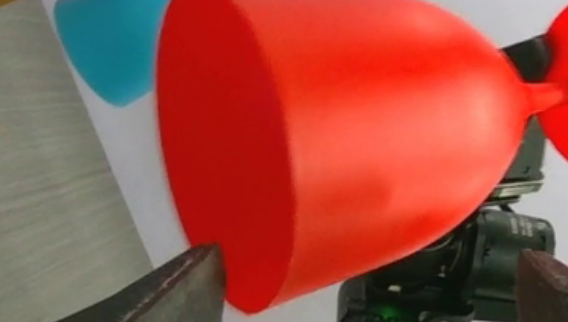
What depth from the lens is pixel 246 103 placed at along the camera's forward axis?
0.15 meters

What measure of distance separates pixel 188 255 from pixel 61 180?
619 millimetres

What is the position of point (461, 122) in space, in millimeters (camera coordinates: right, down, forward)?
(46, -10, 166)

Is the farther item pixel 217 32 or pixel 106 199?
pixel 106 199

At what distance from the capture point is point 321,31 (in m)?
0.15

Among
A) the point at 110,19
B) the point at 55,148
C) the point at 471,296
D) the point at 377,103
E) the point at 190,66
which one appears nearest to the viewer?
the point at 377,103

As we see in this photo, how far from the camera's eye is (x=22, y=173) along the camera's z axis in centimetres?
66.8

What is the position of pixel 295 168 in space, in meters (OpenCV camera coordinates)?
(0.003, 0.002, 0.137)

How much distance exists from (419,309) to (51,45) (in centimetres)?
57.0

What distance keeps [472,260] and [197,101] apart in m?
0.27

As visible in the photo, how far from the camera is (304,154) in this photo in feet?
0.45

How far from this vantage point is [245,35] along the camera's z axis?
0.480 feet

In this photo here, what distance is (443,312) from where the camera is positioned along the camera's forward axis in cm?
41.6

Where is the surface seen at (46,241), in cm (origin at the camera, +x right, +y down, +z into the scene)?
(-22.1, 7.7, 65.9)

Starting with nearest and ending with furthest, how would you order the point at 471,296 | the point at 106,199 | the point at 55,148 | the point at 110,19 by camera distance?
the point at 471,296 < the point at 110,19 < the point at 55,148 < the point at 106,199

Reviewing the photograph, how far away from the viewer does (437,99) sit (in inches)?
6.35

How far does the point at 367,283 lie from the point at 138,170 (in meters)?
0.48

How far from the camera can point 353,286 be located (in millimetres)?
450

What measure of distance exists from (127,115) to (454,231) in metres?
0.53

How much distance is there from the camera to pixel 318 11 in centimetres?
15.8

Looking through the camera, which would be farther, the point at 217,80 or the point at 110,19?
the point at 110,19

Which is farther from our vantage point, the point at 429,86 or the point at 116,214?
the point at 116,214

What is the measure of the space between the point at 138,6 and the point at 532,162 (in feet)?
0.92
